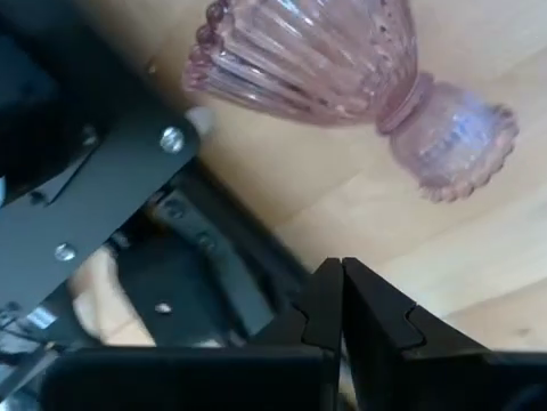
Give the depth of pixel (271, 331) relative to the camera. Measure in centimetres. Tell me briefly. -> Its depth is about 6.3 cm.
Pixel (271, 331) to pixel (101, 198), how far (centimetres)? Tell me briefly. -> It comes to 14.0 cm.
Let me know the depth of pixel (466, 219). Measure in centimetres. Tell me briefly. -> I'd estimate 15.4 cm.
Is pixel (525, 178) or is pixel (384, 219) the farther one from the camera? Tell me briefly. -> Looks like pixel (384, 219).
Please report the distance between the lens and pixel (101, 198). Measure in centimetres. Tell me briefly. -> Approximately 17.6 cm.
